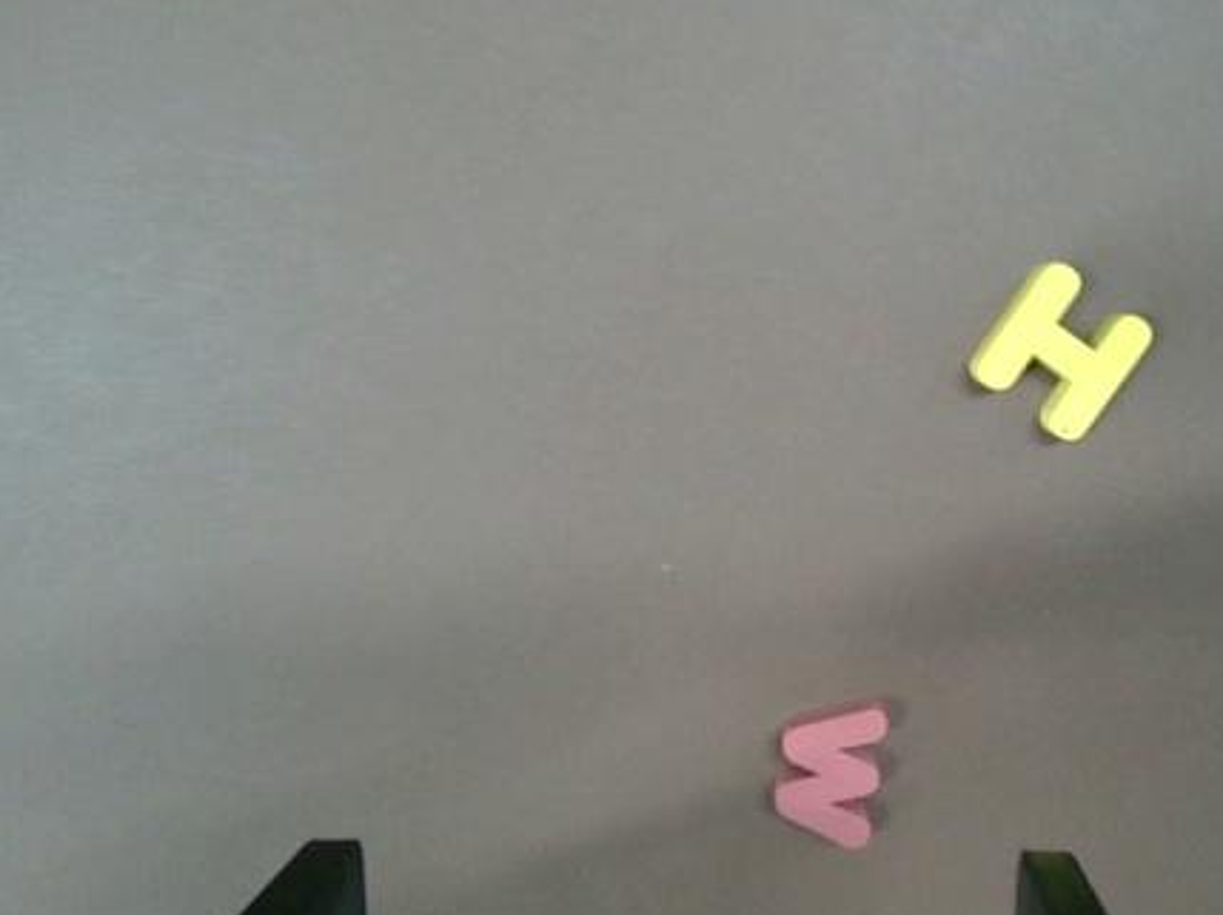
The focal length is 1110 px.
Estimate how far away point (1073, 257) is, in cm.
25.0
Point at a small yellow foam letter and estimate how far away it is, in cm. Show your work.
Position in the image: (1027, 337)
Edge pixels: (1007, 311), (1116, 389)
Apparent size = sqrt((1116 - 1007)^2 + (389 - 311)^2) = 134 px
Real size: about 3.1 cm
Distance = focal length * real size / apparent size = 1110 * 3.1 / 134 = 25.7 cm
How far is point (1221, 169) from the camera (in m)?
0.247
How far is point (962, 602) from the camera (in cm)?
26.5
